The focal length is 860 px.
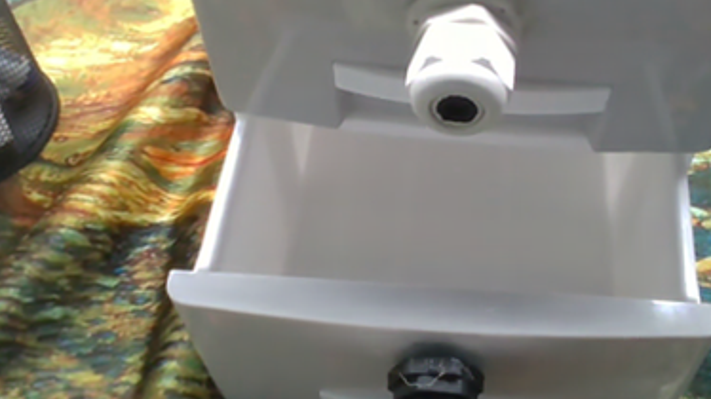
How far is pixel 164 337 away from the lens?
36.5cm

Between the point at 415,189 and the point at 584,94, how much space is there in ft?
0.40

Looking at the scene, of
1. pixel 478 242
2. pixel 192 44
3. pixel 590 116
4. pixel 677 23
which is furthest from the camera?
pixel 192 44

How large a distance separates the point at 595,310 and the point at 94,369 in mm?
205

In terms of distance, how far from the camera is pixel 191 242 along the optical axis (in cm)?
39.1

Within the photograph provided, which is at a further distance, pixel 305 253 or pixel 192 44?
pixel 192 44

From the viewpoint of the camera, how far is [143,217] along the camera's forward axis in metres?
0.40

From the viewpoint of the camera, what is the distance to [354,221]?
0.37 m

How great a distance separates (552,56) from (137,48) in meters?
0.28

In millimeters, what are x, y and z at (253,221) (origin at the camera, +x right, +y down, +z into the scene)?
(-38, 8, 327)

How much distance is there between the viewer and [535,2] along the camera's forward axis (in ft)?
0.78

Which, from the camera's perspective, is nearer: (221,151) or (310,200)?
(310,200)

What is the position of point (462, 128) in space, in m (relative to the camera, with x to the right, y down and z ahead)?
(0.029, -0.019, 0.228)

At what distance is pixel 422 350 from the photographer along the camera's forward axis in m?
0.27

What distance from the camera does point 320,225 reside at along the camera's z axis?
1.197 feet

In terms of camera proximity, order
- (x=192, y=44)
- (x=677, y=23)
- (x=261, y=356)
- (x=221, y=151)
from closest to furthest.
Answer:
(x=677, y=23) → (x=261, y=356) → (x=221, y=151) → (x=192, y=44)

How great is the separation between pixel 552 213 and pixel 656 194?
0.188 ft

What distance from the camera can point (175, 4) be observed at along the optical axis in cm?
48.3

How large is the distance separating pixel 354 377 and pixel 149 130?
178 mm

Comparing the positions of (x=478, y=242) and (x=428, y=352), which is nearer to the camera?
(x=428, y=352)

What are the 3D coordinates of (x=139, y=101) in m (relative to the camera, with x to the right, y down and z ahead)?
(-0.105, -0.048, 0.434)

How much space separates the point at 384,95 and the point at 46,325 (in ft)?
0.61

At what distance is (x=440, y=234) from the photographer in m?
0.36
